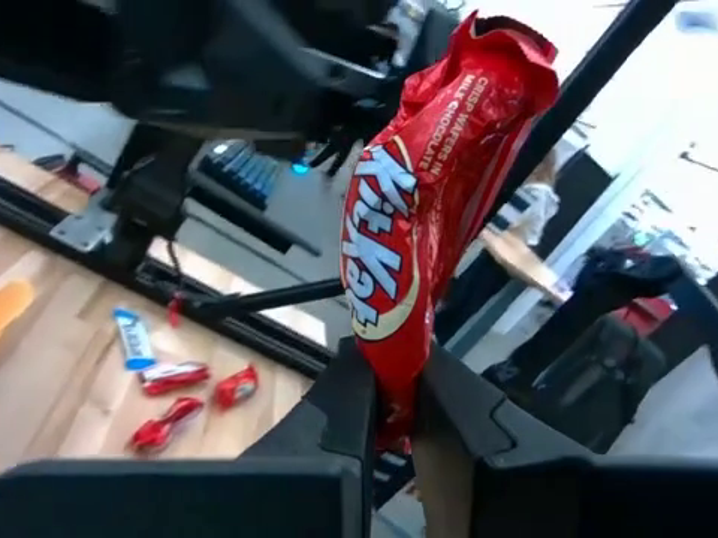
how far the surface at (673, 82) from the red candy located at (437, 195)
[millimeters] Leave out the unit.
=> 4215
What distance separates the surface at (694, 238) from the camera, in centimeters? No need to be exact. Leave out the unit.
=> 331
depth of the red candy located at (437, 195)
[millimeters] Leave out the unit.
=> 81
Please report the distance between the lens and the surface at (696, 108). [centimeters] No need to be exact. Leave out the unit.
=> 338
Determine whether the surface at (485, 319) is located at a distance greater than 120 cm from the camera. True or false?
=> True
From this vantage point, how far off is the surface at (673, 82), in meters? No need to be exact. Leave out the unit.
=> 3.44
